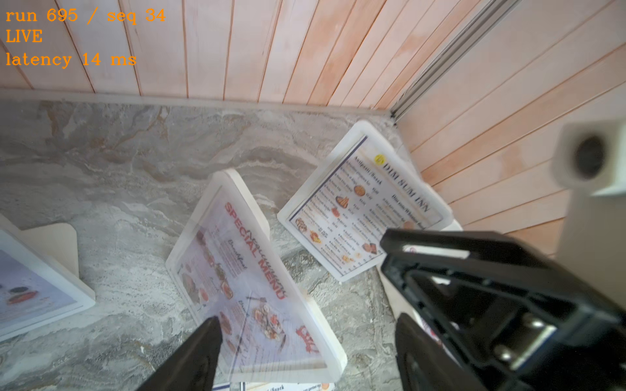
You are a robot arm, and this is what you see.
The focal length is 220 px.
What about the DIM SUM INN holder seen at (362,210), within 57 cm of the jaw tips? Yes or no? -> Yes.
